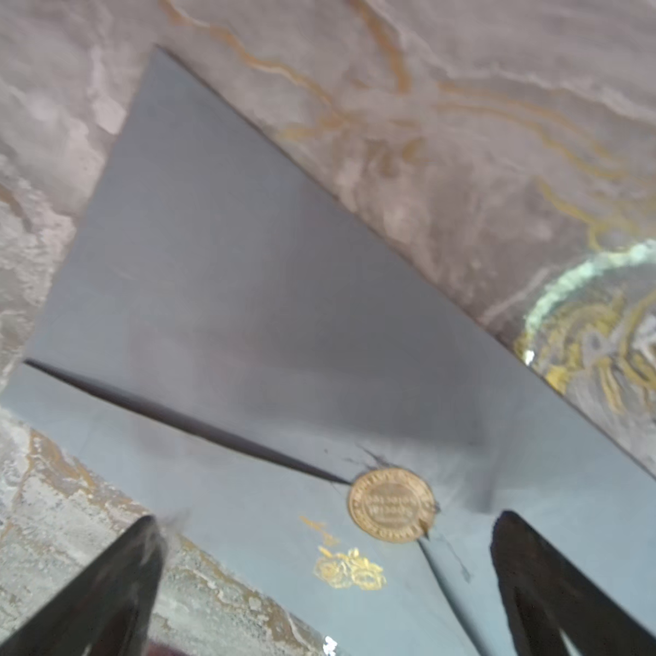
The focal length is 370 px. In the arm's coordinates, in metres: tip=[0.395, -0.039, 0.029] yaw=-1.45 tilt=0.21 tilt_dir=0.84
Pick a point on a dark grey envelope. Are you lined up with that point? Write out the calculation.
Dark grey envelope: at (262, 312)
Spot straight below the gripper: (336, 482)
Offset right in the picture: about -0.020 m
Offset up in the picture: about 0.050 m
Picture right, in the arm's axes = (cos(yaw), sin(yaw)) = (cos(-1.45), sin(-1.45)) = (0.121, -0.993)
Picture up, in the arm's axes = (-sin(yaw), cos(yaw)) = (0.993, 0.121)
Move = offset right * picture right + offset up * picture up = -0.020 * (0.121, -0.993) + 0.050 * (0.993, 0.121) = (0.047, 0.026) m
New position = tip + move = (0.395, -0.039) + (0.047, 0.026) = (0.442, -0.013) m
Length of the move = sqrt(0.047^2 + 0.026^2) = 0.054 m
Lined up (within 0.02 m)? 0.054 >= 0.02, so no
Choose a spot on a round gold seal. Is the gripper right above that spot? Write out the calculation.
Round gold seal: at (393, 506)
Spot straight below the gripper: (336, 482)
Offset right in the picture: about 0.017 m
Offset up in the picture: about -0.006 m
Picture right, in the arm's axes = (cos(yaw), sin(yaw)) = (cos(-1.45), sin(-1.45)) = (0.121, -0.993)
Picture up, in the arm's axes = (-sin(yaw), cos(yaw)) = (0.993, 0.121)
Move = offset right * picture right + offset up * picture up = 0.017 * (0.121, -0.993) + (-0.006) * (0.993, 0.121) = (-0.004, -0.018) m
New position = tip + move = (0.395, -0.039) + (-0.004, -0.018) = (0.391, -0.057) m
Length of the move = sqrt((-0.004)^2 + (-0.018)^2) = 0.018 m
Lined up (within 0.02 m)? 0.018 < 0.02, so yes
